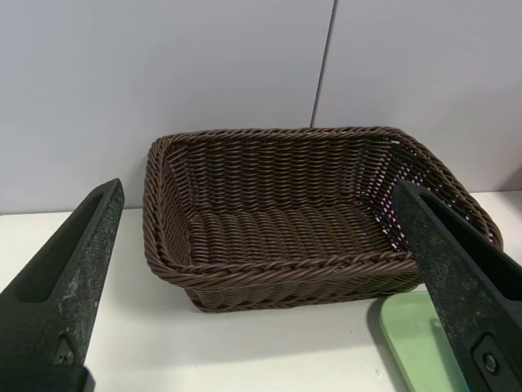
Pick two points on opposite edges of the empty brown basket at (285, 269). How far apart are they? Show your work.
Real size ≈ 19.0 cm
Edges: (316, 128), (327, 303)
Size in pixels = √((327 − 316)² + (303 − 128)²) = 175 px
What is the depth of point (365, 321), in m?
0.345
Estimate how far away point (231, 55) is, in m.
0.360
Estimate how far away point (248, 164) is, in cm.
41.5
